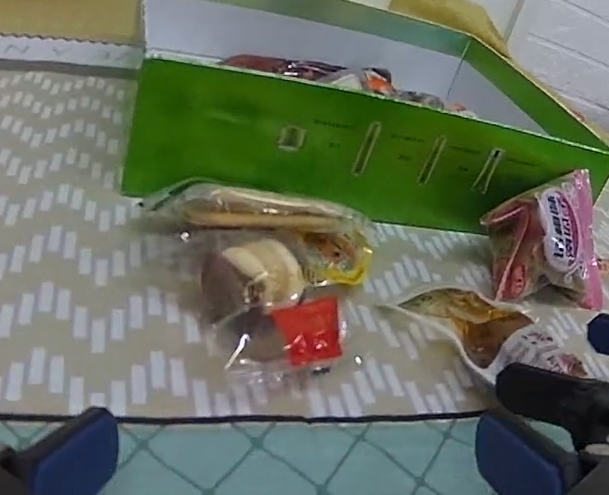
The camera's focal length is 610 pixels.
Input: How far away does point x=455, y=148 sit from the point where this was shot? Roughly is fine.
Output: 30 cm
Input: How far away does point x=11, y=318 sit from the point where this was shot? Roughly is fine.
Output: 20 cm
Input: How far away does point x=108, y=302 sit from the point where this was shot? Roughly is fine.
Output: 22 cm
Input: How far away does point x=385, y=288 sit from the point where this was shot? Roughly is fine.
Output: 28 cm
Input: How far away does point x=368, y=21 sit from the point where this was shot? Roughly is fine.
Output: 47 cm
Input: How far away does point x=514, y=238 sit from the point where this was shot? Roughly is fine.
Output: 30 cm
